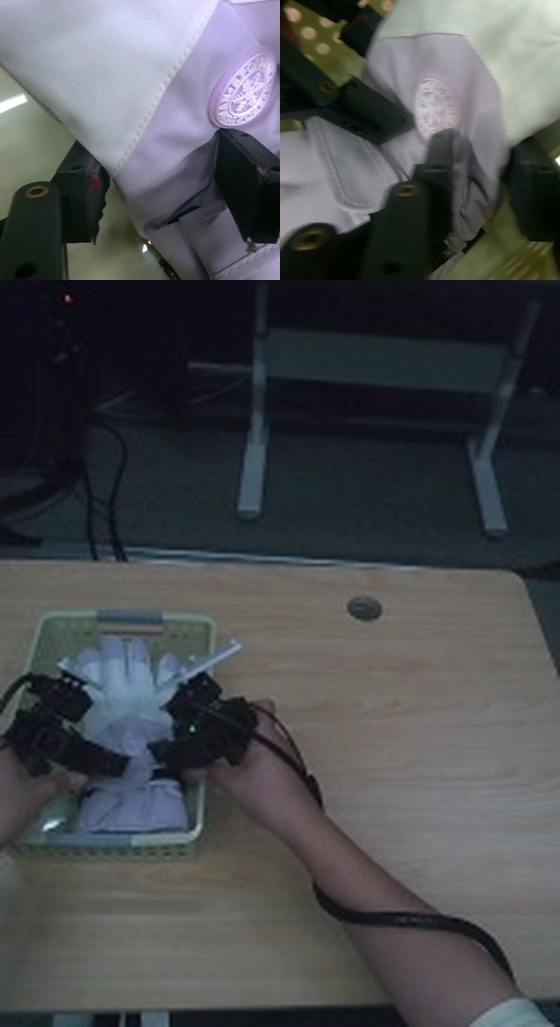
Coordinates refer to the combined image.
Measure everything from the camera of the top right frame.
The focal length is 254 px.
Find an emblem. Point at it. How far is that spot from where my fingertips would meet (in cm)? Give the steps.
Where the fingertips would meet: pixel (474, 159), depth ≈ 11.2 cm
Emblem: pixel (435, 108), depth ≈ 9.4 cm
Forward = object depth - fingertip depth = 9.4 - 11.2 = -1.8 cm
Right of the fingertips ≈ -1.6 cm
Down from the fingertips ≈ -2.0 cm
Straight-line distance = √(forward² + right² + down²) = √((-1.8)² + (-1.6)² + (-2.0)²) = 3.1 cm
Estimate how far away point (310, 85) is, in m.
0.083
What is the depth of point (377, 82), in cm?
11.3
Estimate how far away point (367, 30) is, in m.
0.127
